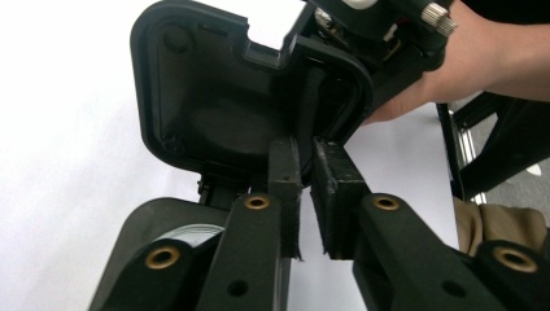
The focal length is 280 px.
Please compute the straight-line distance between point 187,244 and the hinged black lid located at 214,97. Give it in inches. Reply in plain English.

It comes to 2.2 inches.

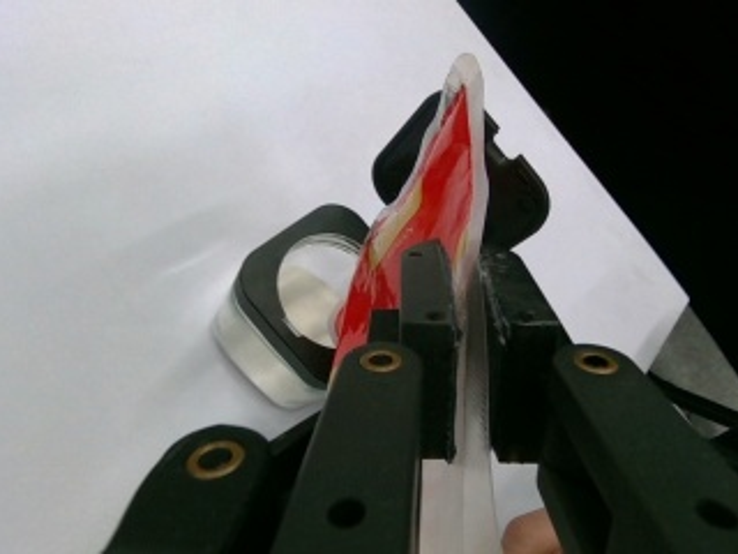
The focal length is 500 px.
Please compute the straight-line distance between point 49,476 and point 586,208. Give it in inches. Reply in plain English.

It comes to 17.5 inches.

